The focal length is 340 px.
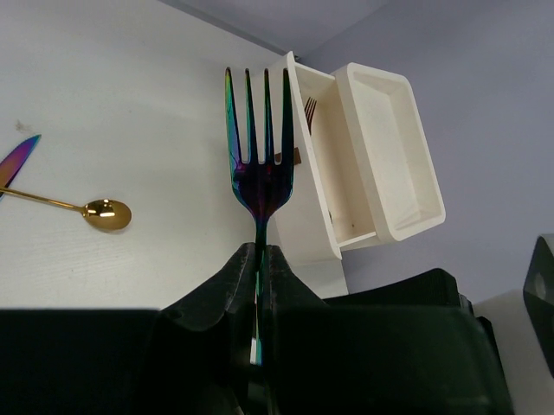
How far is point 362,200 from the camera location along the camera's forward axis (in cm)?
50.8

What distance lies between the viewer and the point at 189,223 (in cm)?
52.2

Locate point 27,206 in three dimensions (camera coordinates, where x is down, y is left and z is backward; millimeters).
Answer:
(-7, 270, -367)

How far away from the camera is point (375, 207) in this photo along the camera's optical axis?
0.478 m

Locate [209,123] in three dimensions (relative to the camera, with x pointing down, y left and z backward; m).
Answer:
(-0.160, 0.114, -0.604)

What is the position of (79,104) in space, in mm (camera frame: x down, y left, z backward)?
(-142, 253, -436)

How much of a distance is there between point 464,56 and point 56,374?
0.829 metres

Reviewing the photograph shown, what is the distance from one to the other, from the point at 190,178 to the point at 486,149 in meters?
0.569

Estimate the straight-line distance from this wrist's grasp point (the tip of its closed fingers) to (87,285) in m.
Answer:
0.333

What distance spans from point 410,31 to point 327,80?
1.279ft

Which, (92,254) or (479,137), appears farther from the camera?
(479,137)

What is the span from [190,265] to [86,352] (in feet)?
1.619

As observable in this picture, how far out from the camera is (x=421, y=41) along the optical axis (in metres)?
0.724

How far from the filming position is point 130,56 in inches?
20.11

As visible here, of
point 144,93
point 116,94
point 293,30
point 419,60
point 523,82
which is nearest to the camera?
point 116,94

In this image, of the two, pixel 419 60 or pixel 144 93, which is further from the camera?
pixel 419 60

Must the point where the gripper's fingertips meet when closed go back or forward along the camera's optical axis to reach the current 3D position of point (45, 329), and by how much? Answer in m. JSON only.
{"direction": "back", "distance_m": 0.117}

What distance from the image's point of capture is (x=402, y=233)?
0.488 metres

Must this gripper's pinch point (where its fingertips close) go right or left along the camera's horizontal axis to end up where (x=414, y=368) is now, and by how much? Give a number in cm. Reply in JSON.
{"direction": "right", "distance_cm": 1.8}

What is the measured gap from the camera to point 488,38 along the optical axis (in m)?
0.646

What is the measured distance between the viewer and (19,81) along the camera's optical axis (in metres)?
0.389

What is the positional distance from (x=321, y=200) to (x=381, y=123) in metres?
0.242

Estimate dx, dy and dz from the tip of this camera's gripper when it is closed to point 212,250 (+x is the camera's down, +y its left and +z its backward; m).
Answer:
(0.043, 0.093, -0.395)

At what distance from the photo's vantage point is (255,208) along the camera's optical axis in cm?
13.6

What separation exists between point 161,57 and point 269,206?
0.524 meters

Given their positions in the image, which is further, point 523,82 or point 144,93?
point 523,82

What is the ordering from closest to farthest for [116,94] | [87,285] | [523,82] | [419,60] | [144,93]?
[87,285]
[116,94]
[144,93]
[523,82]
[419,60]
